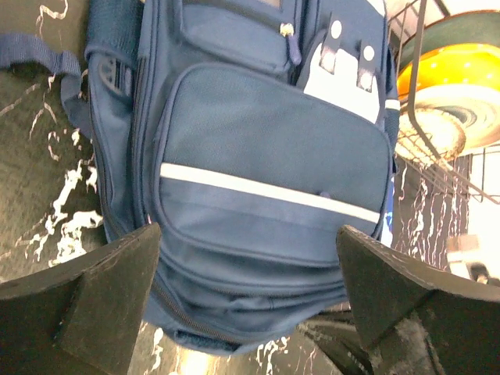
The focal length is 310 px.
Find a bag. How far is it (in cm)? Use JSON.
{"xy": [244, 115], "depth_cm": 26.2}
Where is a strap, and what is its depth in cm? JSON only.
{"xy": [19, 48], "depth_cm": 24.3}
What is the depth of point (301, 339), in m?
0.42
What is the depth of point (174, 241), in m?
0.24
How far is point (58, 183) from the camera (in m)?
0.26
